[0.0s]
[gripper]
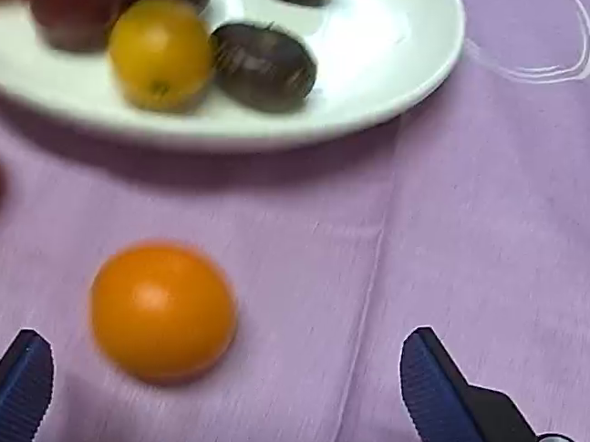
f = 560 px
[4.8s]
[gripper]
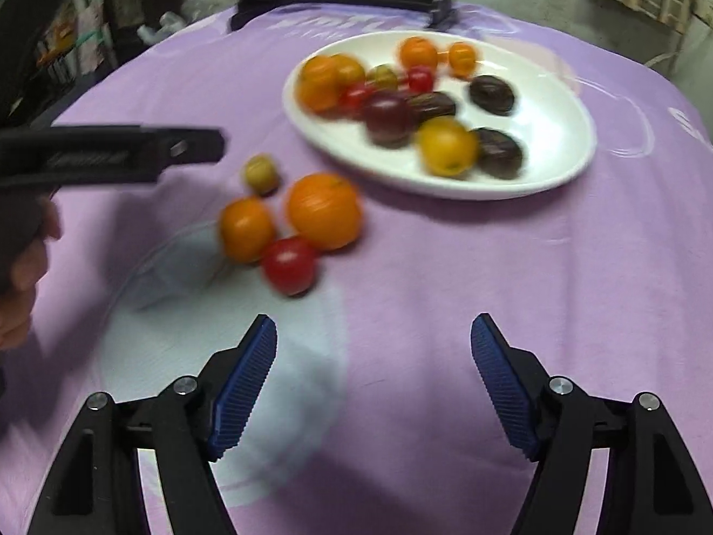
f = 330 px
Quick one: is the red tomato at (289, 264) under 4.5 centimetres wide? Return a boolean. True
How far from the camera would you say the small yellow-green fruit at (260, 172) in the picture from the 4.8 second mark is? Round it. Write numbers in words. Twenty centimetres.
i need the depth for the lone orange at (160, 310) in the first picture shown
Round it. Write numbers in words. Fourteen centimetres.
